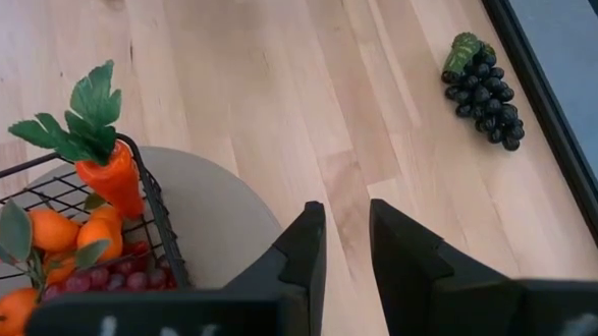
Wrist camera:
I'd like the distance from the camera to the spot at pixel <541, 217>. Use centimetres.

38.2

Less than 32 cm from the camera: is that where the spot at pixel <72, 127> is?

yes

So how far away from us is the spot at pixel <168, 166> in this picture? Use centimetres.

39.5

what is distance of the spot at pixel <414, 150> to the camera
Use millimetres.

403

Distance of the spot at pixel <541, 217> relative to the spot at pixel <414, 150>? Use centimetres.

16.8

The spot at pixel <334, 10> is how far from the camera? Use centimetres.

45.1

